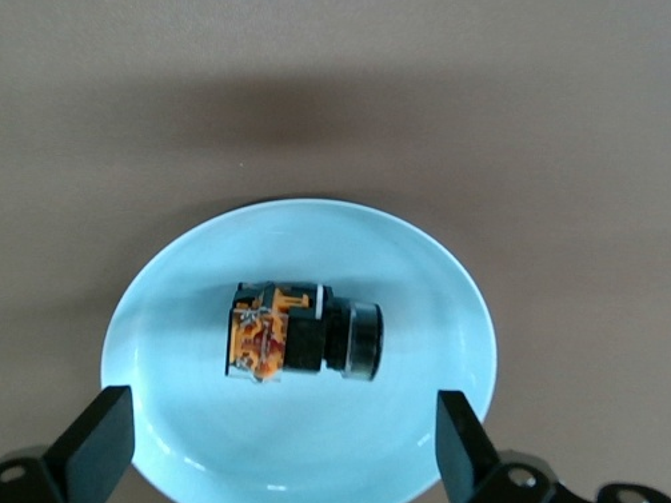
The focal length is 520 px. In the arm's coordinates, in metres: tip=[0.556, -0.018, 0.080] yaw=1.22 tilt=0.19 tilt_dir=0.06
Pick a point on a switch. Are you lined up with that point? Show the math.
Switch: pixel (300, 332)
Going straight down, the gripper lands at: (286, 318)
Gap right in the image ~ 0.006 m
Gap up in the image ~ -0.006 m
Image right, in the arm's axes = (cos(yaw), sin(yaw)) = (cos(1.22), sin(1.22)) = (0.344, 0.939)
Image up, in the arm's axes = (-sin(yaw), cos(yaw)) = (-0.939, 0.344)
Move = gap right * image right + gap up * image up = 0.006 * (0.344, 0.939) + (-0.006) * (-0.939, 0.344) = (0.008, 0.004) m
Goal = tip + move = (0.556, -0.018) + (0.008, 0.004) = (0.564, -0.014) m
Length of the move = sqrt(0.008**2 + 0.004**2) = 0.009 m
Lined up (within 0.02 m)? 0.009 < 0.02, so yes
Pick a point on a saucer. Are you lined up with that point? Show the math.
Saucer: pixel (427, 279)
Going straight down, the gripper lands at: (286, 318)
Gap right in the image ~ 0.068 m
Gap up in the image ~ 0.004 m
Image right, in the arm's axes = (cos(yaw), sin(yaw)) = (cos(1.22), sin(1.22)) = (0.344, 0.939)
Image up, in the arm's axes = (-sin(yaw), cos(yaw)) = (-0.939, 0.344)
Move = gap right * image right + gap up * image up = 0.068 * (0.344, 0.939) + 0.004 * (-0.939, 0.344) = (0.020, 0.065) m
Goal = tip + move = (0.556, -0.018) + (0.020, 0.065) = (0.576, 0.047) m
Length of the move = sqrt(0.020**2 + 0.065**2) = 0.068 m
Lined up (within 0.02 m)? 0.068 >= 0.02, so no
